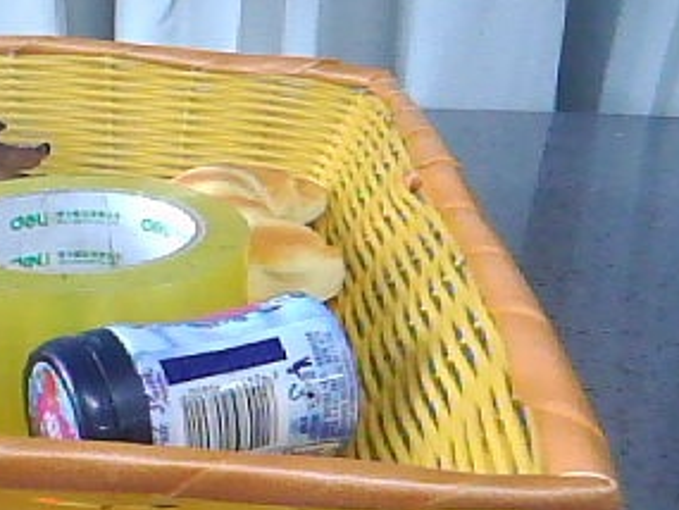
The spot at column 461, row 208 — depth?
approximately 38.8 cm

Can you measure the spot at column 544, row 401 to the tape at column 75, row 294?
approximately 13.3 cm

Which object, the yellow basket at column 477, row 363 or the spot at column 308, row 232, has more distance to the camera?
the spot at column 308, row 232

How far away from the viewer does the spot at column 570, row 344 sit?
approximately 45.8 cm

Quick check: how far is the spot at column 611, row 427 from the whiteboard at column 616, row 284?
not in the image

